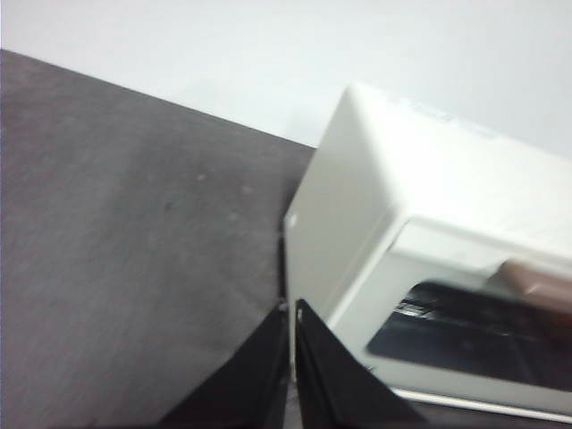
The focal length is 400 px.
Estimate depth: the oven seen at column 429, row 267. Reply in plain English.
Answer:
Estimated at 25.6 centimeters.
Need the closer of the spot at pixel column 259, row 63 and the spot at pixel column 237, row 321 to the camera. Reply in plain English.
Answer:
Looks like the spot at pixel column 237, row 321.
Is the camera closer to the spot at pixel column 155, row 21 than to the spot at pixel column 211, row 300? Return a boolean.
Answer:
false
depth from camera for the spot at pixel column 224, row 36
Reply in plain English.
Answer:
It's 60.5 centimeters away.
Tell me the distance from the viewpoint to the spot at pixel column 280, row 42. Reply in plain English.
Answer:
The camera is 61.3 centimeters from the spot at pixel column 280, row 42.
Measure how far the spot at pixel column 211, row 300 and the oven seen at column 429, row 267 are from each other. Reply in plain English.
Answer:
~21.4 centimeters
